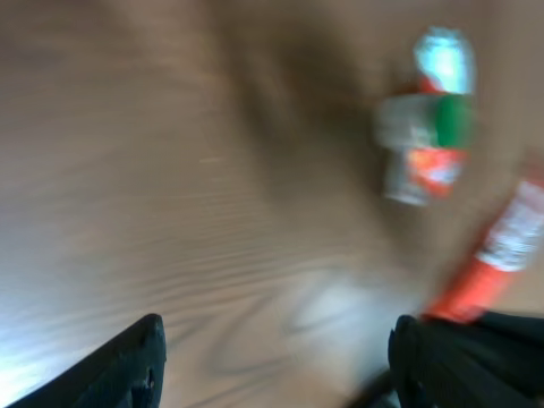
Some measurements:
end effector tip to the green lid distance - 0.399 meters
